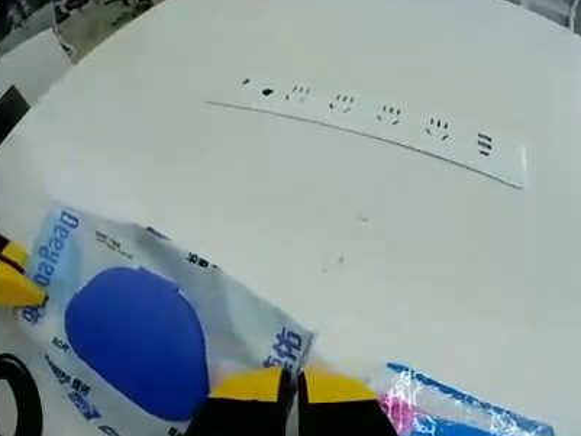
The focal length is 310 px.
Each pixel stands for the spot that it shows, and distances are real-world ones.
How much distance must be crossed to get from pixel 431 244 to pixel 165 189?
194 mm

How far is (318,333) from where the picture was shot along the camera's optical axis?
0.504 feet

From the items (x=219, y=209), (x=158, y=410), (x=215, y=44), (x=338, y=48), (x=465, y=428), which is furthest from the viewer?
(x=215, y=44)

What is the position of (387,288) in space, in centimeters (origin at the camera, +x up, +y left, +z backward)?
(-4.0, -5.5, -16.3)

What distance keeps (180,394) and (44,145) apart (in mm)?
384

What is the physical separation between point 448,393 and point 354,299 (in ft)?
0.251

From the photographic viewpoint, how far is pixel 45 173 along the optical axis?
27.4 cm

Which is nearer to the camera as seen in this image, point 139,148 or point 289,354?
point 289,354

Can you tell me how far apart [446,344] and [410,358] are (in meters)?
0.022

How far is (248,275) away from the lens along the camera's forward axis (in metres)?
0.178

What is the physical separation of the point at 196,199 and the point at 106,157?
0.134 m

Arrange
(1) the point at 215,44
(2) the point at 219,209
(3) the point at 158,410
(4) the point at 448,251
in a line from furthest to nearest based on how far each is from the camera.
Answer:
1. (1) the point at 215,44
2. (2) the point at 219,209
3. (4) the point at 448,251
4. (3) the point at 158,410

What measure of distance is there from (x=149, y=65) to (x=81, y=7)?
4.983 meters

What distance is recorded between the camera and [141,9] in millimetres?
3190

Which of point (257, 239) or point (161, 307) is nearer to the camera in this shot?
point (161, 307)

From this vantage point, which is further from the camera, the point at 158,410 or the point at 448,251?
the point at 448,251

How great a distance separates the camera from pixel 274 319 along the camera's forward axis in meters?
0.139

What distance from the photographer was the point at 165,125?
27.0cm

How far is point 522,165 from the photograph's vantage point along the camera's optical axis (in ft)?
0.636

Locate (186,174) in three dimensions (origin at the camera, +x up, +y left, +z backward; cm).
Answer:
(3.5, 8.2, -22.9)

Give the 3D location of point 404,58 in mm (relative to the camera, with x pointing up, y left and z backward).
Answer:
(174, -124, -284)

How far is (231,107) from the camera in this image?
10.50 inches

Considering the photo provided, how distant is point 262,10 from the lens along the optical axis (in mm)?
406
